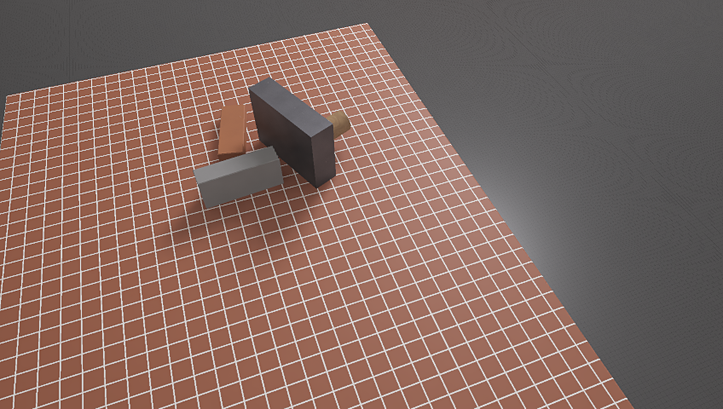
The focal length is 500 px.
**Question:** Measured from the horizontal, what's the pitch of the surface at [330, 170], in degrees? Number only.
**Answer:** 90

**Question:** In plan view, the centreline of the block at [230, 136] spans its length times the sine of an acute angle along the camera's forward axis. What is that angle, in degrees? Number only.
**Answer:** 83

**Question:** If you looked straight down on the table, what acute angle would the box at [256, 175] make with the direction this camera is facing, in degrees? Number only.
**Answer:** 65

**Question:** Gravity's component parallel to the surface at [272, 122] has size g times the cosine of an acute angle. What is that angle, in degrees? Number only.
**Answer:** 0

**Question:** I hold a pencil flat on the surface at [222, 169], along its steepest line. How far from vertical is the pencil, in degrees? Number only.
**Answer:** 90

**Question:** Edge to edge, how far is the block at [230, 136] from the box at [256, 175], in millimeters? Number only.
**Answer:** 29

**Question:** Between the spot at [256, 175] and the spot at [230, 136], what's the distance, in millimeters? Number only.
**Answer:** 85

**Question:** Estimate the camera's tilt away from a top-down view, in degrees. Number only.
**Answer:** 39

